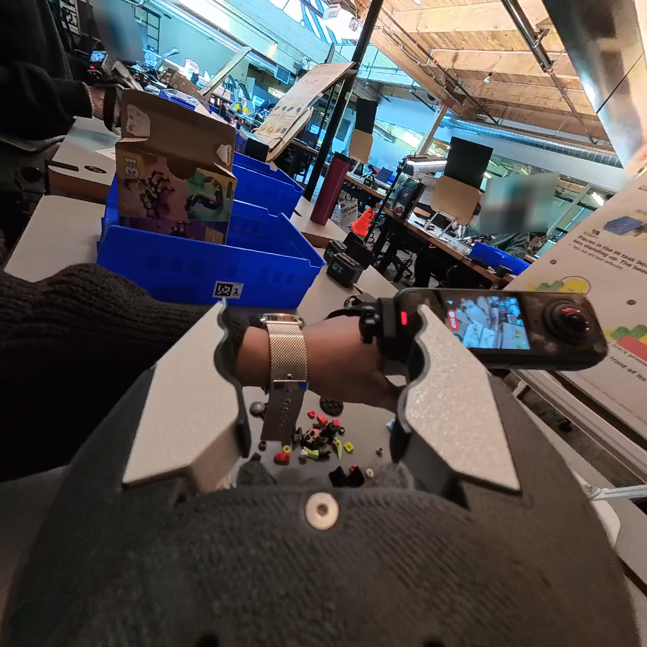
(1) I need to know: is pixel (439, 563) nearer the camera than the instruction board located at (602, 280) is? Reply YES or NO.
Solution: YES
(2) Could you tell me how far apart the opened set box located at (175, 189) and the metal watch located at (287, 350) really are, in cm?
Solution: ~31.7 centimetres
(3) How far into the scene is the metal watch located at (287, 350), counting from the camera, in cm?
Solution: ~19.2 centimetres
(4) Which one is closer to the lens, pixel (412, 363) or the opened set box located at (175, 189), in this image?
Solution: Pixel (412, 363)
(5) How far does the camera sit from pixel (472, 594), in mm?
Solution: ~41 millimetres
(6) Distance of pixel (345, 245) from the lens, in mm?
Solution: ~750 millimetres
